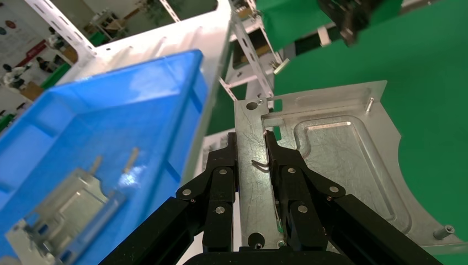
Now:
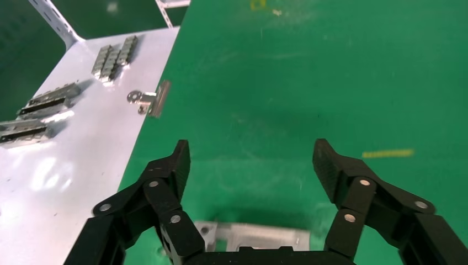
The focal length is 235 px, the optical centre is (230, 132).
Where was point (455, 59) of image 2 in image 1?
out of view
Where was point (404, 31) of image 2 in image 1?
out of view
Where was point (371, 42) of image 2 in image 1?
out of view
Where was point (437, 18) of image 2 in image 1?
out of view
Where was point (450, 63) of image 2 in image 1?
out of view
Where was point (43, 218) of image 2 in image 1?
out of view
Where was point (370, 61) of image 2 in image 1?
out of view
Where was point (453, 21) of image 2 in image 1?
out of view
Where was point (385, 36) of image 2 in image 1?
out of view
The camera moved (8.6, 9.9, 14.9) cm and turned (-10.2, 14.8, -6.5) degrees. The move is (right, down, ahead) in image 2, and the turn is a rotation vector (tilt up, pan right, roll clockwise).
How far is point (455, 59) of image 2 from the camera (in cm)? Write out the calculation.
Match in image 1: out of view, so can't triangulate
Estimated depth ~ 32.1 cm
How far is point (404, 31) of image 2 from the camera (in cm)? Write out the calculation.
Match in image 1: out of view, so can't triangulate
Estimated depth ~ 36.7 cm
